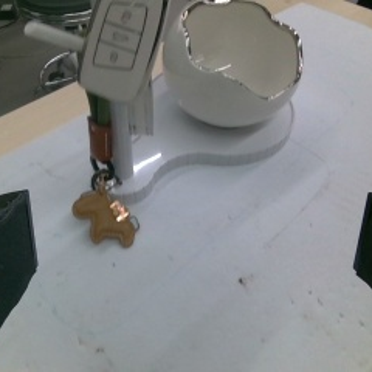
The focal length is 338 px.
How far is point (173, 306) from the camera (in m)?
0.245
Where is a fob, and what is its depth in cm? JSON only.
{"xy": [123, 47], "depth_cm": 18.5}
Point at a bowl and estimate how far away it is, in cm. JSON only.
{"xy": [239, 65], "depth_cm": 36.4}
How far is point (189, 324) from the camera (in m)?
0.237
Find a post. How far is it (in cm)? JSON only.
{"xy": [120, 152], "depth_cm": 27.9}
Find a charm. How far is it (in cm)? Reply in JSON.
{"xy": [104, 216], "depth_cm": 27.6}
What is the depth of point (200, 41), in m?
0.344
